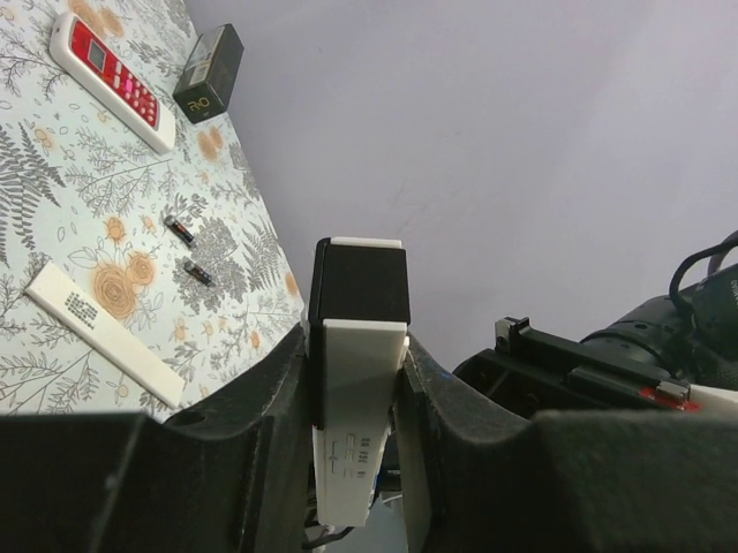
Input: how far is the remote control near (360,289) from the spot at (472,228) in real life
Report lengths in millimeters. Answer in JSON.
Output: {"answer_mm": 651}
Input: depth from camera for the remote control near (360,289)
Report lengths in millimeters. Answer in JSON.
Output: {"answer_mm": 105}
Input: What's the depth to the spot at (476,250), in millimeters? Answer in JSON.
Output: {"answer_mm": 736}
